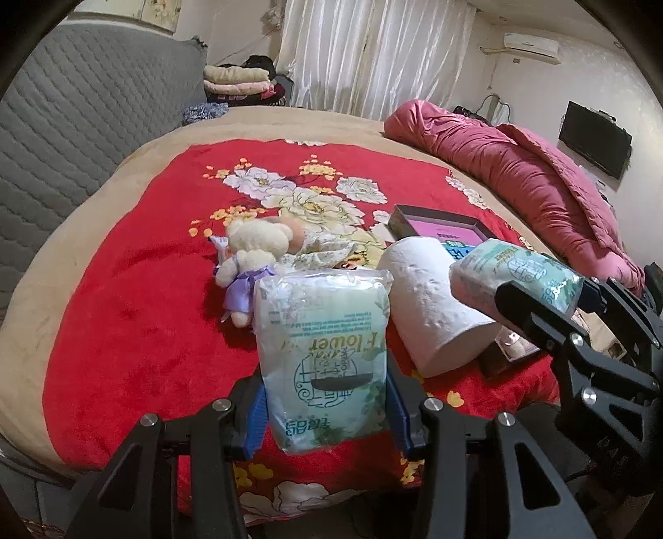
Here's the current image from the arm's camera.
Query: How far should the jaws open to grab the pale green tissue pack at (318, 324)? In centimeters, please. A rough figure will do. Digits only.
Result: 5
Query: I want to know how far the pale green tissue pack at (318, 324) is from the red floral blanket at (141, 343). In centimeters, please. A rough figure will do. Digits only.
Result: 20
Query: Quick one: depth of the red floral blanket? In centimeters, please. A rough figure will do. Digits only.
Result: 18
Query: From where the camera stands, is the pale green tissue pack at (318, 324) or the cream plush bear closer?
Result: pale green tissue pack
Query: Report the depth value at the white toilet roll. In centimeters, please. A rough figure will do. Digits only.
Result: 19
